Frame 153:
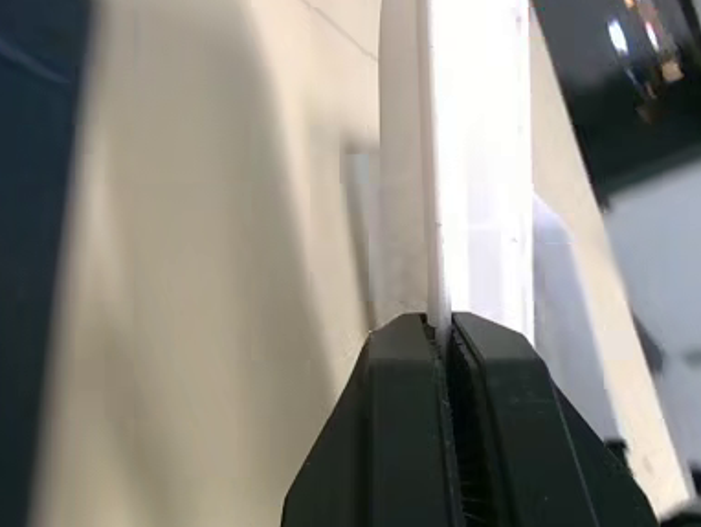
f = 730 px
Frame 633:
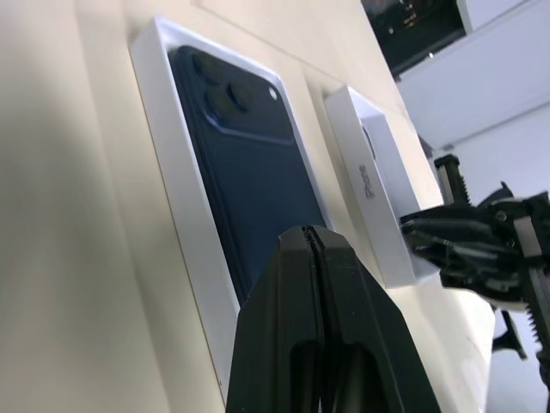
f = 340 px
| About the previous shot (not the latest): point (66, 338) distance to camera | 160 mm. |
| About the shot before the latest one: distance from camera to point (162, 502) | 168 mm. |
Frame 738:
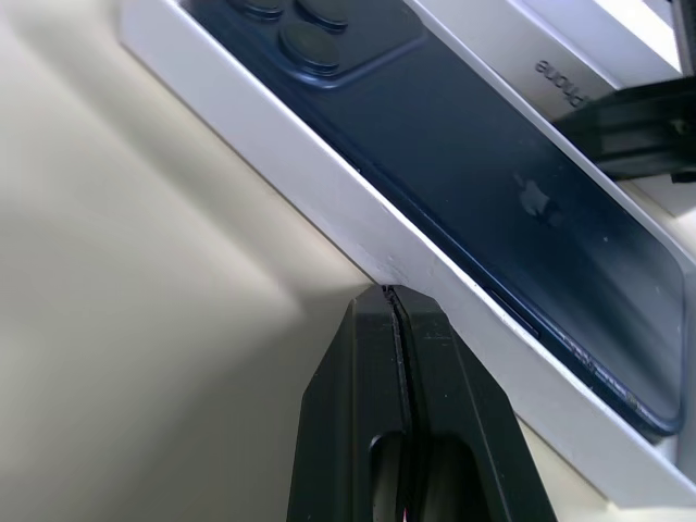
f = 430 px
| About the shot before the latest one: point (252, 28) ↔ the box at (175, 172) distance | 201 mm. |
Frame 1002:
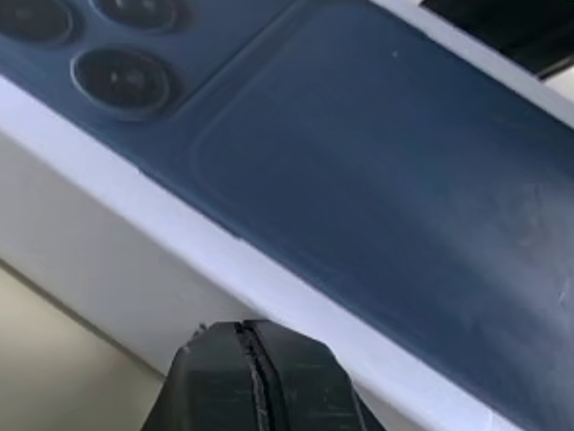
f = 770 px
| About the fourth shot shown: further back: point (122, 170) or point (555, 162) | Point (555, 162). |
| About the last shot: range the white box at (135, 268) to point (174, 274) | 6 mm. |
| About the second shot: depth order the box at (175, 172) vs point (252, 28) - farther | Point (252, 28). |
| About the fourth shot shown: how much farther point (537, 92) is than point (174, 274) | 67 mm. |
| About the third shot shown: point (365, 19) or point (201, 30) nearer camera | Point (201, 30). |
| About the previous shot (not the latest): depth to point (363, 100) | 105 mm. |
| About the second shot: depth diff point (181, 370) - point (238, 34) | -140 mm. |
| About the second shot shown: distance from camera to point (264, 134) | 198 mm. |
